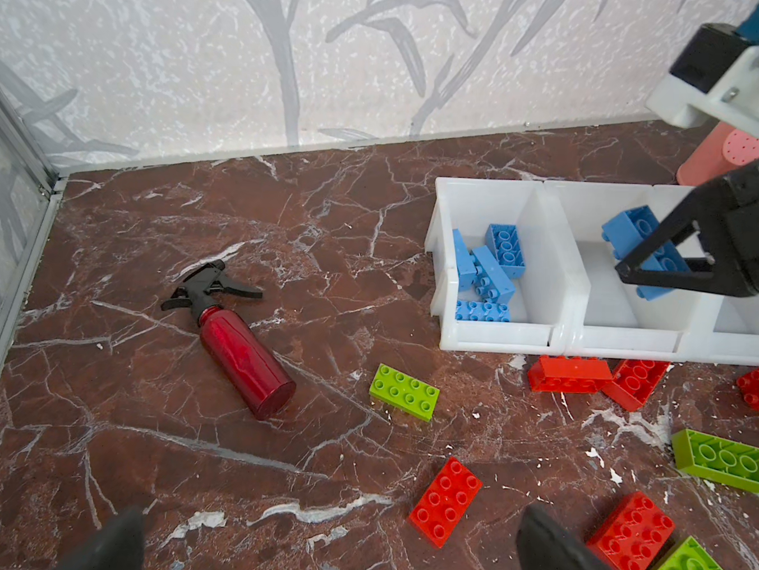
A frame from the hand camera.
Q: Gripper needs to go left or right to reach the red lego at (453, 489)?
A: right
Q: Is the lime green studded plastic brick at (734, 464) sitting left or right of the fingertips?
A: right
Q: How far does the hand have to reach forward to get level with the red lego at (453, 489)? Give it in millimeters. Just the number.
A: 162
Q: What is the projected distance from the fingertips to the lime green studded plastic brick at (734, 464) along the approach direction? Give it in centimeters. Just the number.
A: 17.3
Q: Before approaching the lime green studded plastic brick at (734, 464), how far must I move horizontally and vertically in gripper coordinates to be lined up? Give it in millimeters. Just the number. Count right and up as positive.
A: [353, -166]
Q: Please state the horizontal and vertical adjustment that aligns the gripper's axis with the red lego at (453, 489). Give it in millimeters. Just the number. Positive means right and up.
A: [107, -179]
